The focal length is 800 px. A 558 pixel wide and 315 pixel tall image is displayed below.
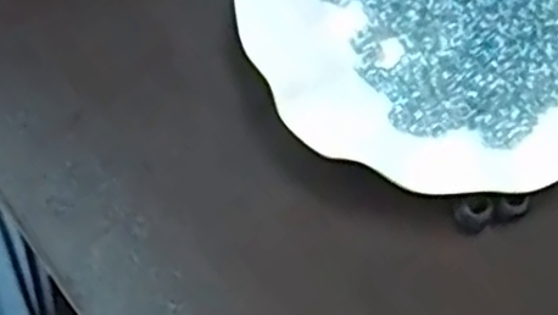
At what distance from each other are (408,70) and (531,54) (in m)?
0.055

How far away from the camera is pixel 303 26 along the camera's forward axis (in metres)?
0.349

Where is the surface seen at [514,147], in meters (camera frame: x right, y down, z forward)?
(0.098, -0.005, 0.332)

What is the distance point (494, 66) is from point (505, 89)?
0.012 meters

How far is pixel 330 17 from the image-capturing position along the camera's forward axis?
0.358 metres

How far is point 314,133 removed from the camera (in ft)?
1.051

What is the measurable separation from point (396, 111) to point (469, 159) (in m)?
0.036

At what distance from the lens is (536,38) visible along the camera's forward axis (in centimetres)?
35.1

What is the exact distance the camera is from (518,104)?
0.339m

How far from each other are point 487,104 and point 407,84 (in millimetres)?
35

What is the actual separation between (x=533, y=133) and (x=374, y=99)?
6.8 cm

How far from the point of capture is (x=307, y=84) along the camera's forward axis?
13.00 inches

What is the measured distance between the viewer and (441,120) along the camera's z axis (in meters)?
0.336

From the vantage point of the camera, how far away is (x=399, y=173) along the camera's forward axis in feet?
1.054

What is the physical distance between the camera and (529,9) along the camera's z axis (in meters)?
0.355

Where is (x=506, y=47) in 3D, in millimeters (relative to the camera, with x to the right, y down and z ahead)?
(100, -49, 349)

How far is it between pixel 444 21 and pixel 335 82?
0.202ft

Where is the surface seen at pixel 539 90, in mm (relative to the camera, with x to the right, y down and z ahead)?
(112, -29, 342)
